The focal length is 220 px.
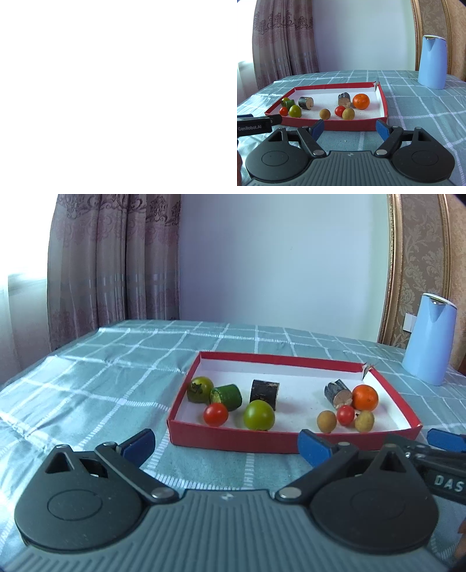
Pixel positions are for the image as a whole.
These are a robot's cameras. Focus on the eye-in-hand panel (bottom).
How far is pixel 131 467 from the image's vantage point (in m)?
0.073

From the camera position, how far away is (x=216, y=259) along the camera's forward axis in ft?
3.781

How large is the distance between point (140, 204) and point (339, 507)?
1.226 meters

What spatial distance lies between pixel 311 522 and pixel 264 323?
4.058ft

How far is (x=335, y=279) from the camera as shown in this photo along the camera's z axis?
96.0cm

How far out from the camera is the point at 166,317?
1360 mm

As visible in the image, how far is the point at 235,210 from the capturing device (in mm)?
982

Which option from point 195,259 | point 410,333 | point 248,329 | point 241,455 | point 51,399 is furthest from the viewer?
point 195,259

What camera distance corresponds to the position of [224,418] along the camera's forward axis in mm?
239

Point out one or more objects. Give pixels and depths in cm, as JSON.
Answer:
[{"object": "dark green tomato", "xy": [199, 388], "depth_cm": 26.9}, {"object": "counter", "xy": [87, 391], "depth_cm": 28.9}, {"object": "red cherry tomato", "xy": [215, 414], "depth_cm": 23.5}]

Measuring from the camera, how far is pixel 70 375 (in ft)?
1.089

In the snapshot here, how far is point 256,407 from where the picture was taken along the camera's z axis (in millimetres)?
228

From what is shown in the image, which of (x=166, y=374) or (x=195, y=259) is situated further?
(x=195, y=259)

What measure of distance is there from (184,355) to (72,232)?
837 millimetres

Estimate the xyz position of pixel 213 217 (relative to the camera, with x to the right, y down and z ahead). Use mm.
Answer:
(-84, -966, 1037)

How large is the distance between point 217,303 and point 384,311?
37.52 inches

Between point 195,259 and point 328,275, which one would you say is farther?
point 195,259

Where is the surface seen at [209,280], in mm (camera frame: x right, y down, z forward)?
(-112, -594, 1228)
